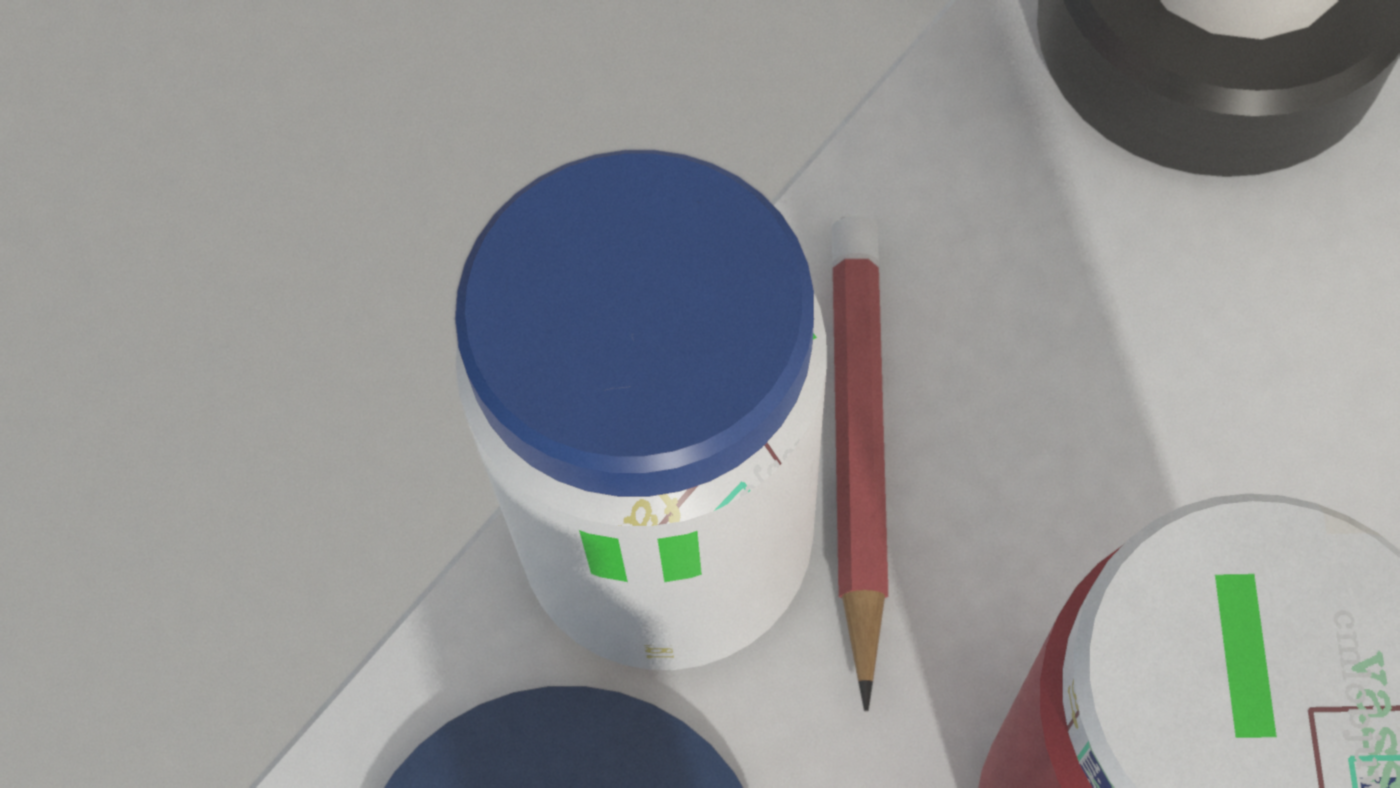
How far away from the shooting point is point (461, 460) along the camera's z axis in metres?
1.368

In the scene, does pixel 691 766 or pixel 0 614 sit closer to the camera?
pixel 691 766

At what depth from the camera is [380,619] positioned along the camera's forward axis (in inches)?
52.03

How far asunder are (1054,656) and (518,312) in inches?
4.02

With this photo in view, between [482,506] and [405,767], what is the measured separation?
3.187 ft

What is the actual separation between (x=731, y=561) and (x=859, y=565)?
0.215 ft

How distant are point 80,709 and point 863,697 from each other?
104.1 centimetres

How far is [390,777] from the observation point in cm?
38.6

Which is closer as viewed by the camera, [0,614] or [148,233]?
[0,614]

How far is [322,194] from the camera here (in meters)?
1.462

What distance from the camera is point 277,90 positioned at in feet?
4.928

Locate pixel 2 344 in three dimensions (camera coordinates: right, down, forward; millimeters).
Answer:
(-536, -38, 1418)

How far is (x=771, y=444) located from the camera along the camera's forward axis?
0.309m

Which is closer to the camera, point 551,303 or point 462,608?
point 551,303

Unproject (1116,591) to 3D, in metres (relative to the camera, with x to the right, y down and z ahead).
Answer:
(0.062, 0.030, 0.277)

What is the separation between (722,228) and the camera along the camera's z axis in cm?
30.6

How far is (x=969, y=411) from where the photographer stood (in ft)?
1.376
